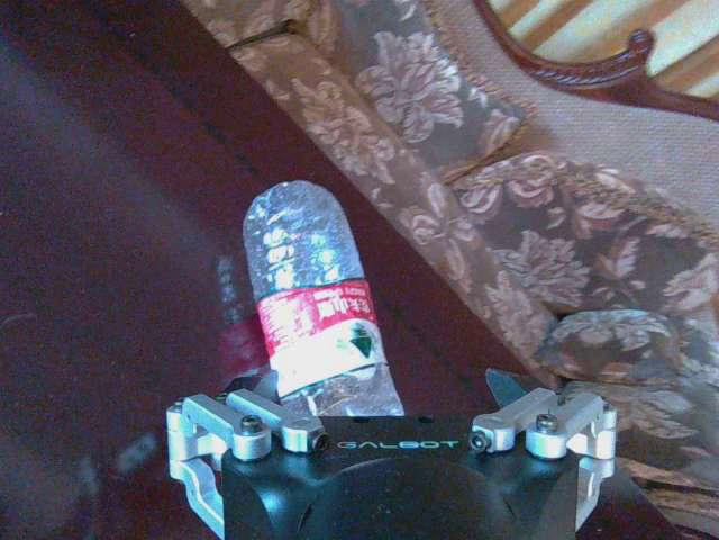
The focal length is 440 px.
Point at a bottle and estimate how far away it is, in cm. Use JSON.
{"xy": [310, 289], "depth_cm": 23.3}
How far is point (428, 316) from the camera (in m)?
0.369
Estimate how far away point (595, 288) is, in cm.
129.9
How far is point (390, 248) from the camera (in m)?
0.375
